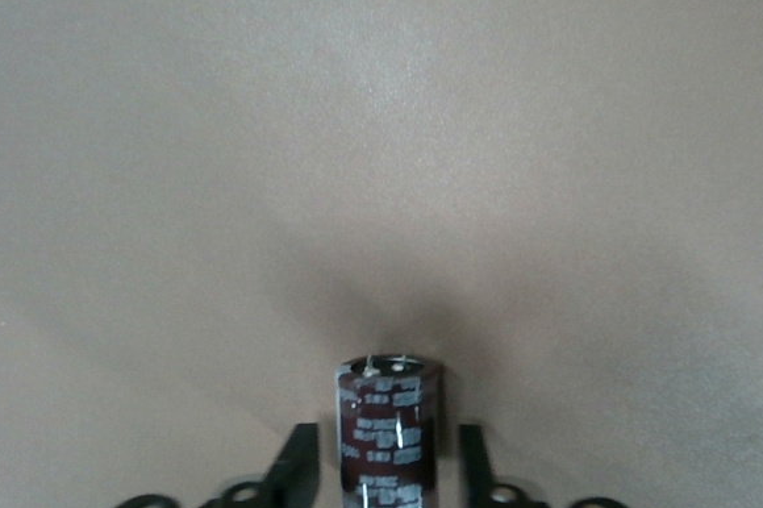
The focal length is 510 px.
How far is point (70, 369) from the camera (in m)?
0.178
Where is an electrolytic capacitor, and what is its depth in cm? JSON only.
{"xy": [386, 390], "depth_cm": 13.8}
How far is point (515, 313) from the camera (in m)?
0.157
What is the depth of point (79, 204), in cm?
17.1
